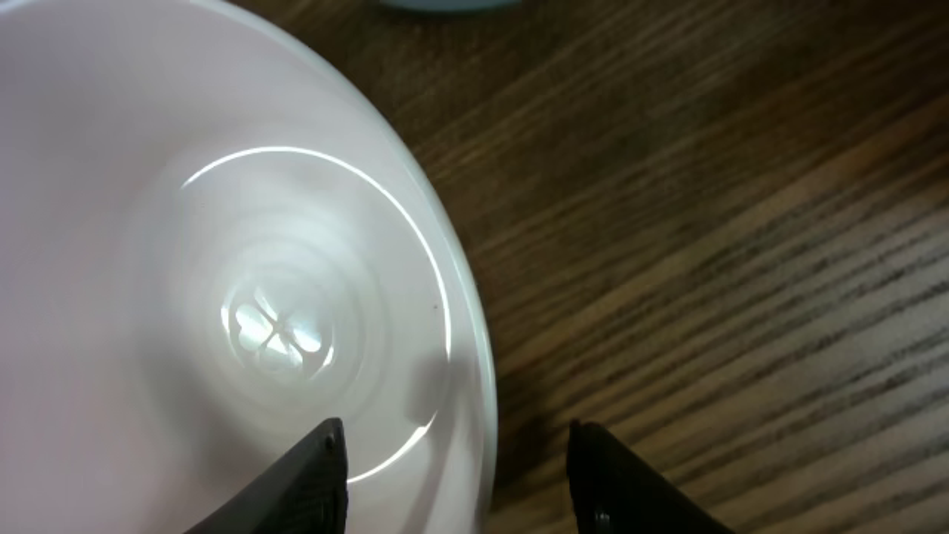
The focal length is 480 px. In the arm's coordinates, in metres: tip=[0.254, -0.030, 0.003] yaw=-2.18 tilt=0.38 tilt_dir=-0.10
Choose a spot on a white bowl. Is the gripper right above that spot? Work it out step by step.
White bowl: pixel (239, 294)
Spot straight below the gripper: (476, 425)
Offset right in the picture ≈ -0.058 m
Offset up in the picture ≈ 0.025 m
Picture right, in the arm's axes = (cos(yaw), sin(yaw)) = (cos(-2.18), sin(-2.18)) = (-0.572, -0.820)
Picture up, in the arm's axes = (-sin(yaw), cos(yaw)) = (0.820, -0.572)
Move = offset right * picture right + offset up * picture up = -0.058 * (-0.572, -0.820) + 0.025 * (0.820, -0.572) = (0.054, 0.033) m
Goal = tip + move = (0.254, -0.030) + (0.054, 0.033) = (0.308, 0.003) m
Distance to move = sqrt(0.054^2 + 0.033^2) = 0.063 m
Lined up (within 0.02 m)? 0.063 >= 0.02, so no
